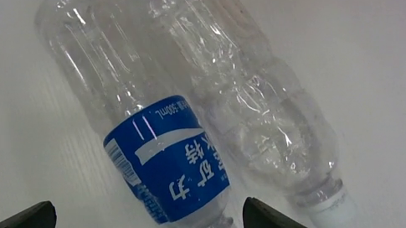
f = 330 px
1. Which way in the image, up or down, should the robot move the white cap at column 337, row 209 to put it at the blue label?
Up.
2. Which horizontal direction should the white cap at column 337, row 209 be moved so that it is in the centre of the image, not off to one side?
Left.
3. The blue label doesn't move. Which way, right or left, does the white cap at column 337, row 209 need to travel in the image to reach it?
Left.
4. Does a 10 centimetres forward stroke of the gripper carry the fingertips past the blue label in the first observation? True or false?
True.
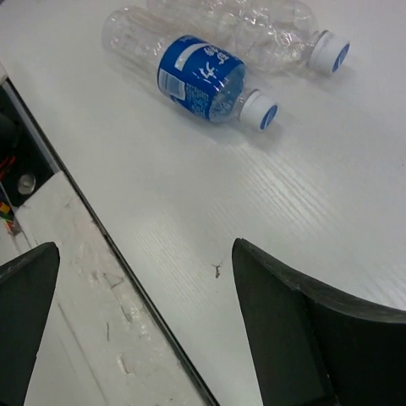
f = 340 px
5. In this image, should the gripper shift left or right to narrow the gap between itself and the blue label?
Right.
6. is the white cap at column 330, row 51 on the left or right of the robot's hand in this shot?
Right.
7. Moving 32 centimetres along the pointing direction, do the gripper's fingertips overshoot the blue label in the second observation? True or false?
True.
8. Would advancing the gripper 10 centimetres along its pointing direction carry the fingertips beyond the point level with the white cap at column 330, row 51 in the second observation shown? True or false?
False.
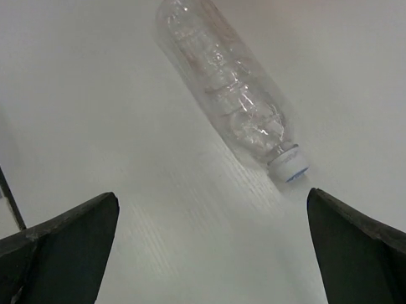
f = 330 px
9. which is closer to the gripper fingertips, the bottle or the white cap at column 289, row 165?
The white cap.
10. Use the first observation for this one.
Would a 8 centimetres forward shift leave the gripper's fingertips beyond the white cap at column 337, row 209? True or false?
True.
